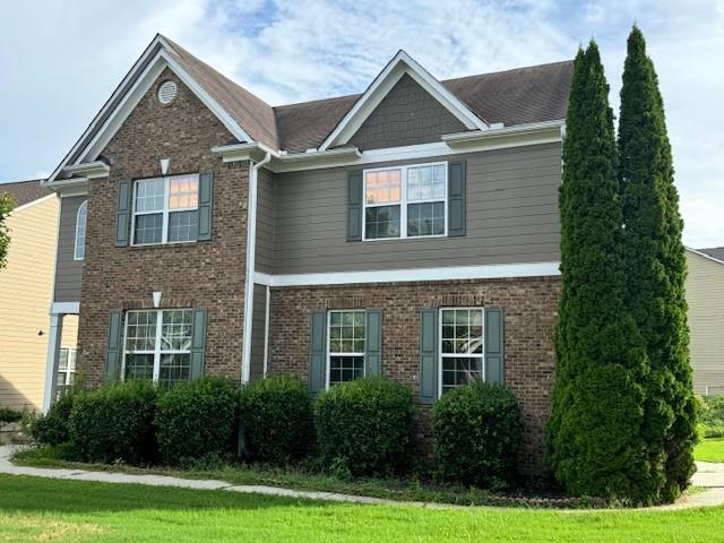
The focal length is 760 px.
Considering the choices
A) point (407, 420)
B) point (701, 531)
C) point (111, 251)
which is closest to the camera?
point (701, 531)

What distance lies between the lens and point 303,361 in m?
15.2

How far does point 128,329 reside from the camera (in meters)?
16.1

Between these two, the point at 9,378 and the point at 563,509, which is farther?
the point at 9,378

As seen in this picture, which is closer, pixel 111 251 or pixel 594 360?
pixel 594 360

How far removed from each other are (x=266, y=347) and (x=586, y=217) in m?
7.07

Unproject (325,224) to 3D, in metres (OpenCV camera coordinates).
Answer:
(-0.76, -0.96, 15.59)

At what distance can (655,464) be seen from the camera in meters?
10.9

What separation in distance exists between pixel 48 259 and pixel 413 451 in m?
16.5

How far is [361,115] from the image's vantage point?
1548 centimetres

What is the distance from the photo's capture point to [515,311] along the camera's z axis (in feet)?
44.7

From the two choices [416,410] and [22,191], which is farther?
[22,191]

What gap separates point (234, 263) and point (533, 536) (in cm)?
874

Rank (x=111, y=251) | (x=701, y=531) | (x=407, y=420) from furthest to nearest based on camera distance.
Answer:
(x=111, y=251), (x=407, y=420), (x=701, y=531)

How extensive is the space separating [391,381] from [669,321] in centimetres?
488

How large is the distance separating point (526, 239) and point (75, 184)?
36.8ft

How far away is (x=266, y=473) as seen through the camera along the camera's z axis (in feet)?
42.2

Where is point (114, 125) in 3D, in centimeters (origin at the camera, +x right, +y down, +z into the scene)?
(-548, -325, 1681)

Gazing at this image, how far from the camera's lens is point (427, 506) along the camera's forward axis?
34.1 feet

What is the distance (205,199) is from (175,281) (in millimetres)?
1791

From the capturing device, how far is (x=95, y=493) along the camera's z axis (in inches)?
423

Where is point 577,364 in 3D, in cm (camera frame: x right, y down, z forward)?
(323, 140, 1135)

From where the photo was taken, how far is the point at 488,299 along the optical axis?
13852 millimetres
